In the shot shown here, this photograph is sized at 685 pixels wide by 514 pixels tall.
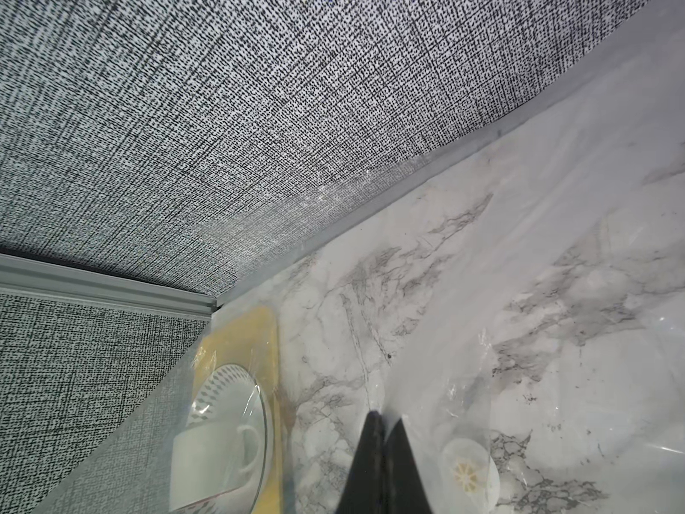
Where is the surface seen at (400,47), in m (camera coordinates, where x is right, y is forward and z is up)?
(0.056, 0.266, 0.183)

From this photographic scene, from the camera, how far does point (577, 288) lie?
22.5 centimetres

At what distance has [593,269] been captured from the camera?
22.1 centimetres

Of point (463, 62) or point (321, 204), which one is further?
point (321, 204)

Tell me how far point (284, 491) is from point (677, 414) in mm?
395

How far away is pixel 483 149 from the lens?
0.311m

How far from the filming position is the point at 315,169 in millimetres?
381

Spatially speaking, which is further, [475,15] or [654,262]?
[475,15]

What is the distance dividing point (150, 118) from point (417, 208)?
291 mm

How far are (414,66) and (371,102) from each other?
0.053 meters

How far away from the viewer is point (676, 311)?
0.182 metres

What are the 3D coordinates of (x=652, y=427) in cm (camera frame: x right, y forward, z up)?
(22.2, 17.6, -11.4)

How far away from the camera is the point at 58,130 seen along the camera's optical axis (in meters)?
0.314

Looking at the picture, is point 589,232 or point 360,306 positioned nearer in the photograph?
point 589,232

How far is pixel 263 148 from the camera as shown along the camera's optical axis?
35.3 cm

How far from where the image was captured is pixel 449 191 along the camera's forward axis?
0.323 m

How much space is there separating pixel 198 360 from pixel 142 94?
38.3 centimetres

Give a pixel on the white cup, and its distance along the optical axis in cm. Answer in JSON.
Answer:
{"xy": [206, 467], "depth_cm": 35.8}
